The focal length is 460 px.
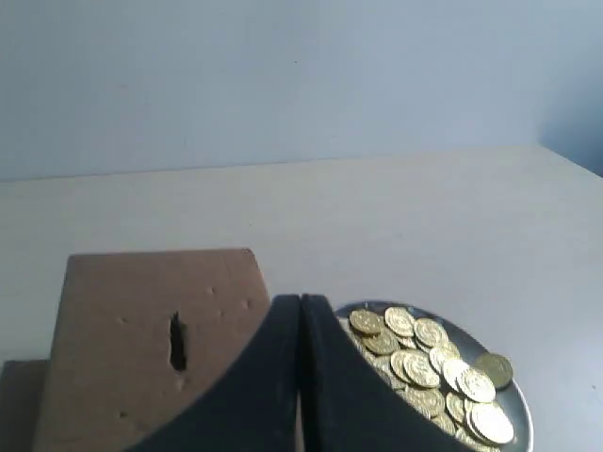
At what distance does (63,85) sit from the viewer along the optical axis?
21.67 inches

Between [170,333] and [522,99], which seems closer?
[170,333]

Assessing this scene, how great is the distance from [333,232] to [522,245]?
282 millimetres

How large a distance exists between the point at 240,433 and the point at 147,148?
622 millimetres

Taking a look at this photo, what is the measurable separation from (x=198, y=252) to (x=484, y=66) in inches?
27.84

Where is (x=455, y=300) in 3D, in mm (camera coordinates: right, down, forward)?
(180, 110, 536)

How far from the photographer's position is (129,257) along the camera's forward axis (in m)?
0.339

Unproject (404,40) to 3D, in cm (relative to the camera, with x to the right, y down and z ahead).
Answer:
(16.7, -26.0, 73.8)

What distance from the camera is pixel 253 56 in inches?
25.05

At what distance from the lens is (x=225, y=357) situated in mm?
277

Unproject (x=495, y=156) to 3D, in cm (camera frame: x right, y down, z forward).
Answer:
(40.1, -10.0, 95.5)

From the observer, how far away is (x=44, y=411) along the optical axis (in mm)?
231

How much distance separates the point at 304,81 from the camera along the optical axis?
2.283 feet

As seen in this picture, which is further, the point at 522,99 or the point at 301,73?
the point at 522,99

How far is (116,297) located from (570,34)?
38.07 inches

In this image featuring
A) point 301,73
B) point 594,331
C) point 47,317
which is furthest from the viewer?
point 301,73

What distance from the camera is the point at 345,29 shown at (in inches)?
26.72

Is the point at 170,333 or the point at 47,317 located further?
the point at 47,317

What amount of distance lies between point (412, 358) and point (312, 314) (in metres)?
0.369

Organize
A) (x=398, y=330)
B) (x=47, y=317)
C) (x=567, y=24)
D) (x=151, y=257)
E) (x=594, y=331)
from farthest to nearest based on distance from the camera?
1. (x=567, y=24)
2. (x=594, y=331)
3. (x=398, y=330)
4. (x=47, y=317)
5. (x=151, y=257)

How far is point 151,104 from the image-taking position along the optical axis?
609 mm

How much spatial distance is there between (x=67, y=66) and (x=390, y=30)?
0.456 meters

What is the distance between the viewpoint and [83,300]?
0.296 metres
